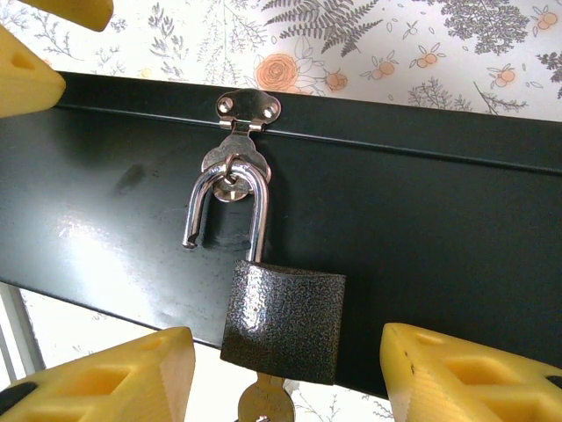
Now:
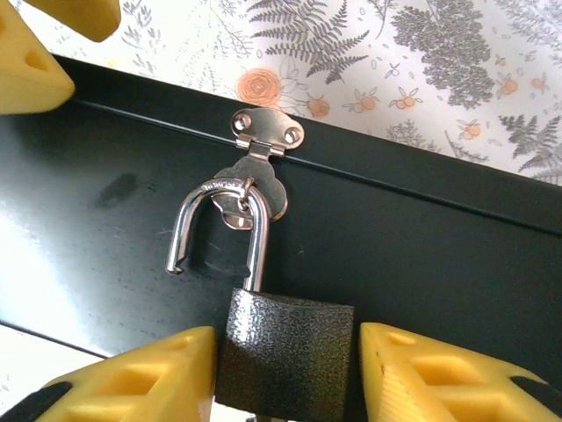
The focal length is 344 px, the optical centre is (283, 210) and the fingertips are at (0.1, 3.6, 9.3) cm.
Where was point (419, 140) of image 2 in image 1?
[445, 96]
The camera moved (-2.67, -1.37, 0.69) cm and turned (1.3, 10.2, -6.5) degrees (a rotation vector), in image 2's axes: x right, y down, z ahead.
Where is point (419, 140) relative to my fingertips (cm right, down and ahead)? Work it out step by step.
Match in image 1: (445, 96)
Lens distortion: small
Corrected for the turn = (445, 96) rotated by (-1.3, -10.2, 6.5) degrees = (385, 126)
Disparity in x = 385 − 419 = -34 px
Pixels from centre = 385 − 283 = 102 px
Depth = (focal length × move right − pixels from centre × move ahead) ÷ disparity = (344 × (-2.67) − 102 × 0.69) ÷ (-34) = (-918.48 − 70.38) ÷ (-34) = -988.86 ÷ (-34) = 29.1 cm
Right of the camera = (x − centre x) × depth ÷ focal length = (419 − 283) × 29.1 ÷ 344 = 11.5 cm
Down from the camera = (y − centre y) × depth ÷ focal length = (140 − 210) × 29.1 ÷ 344 = -5.9 cm
From the fingertips = (right, down, depth) − fingertips = (11.5, -5.9, 29.1) − (0.1, 3.6, 9.3) = (11.4, -9.5, 19.8) cm
Would the fingertips close on that exact spot? no
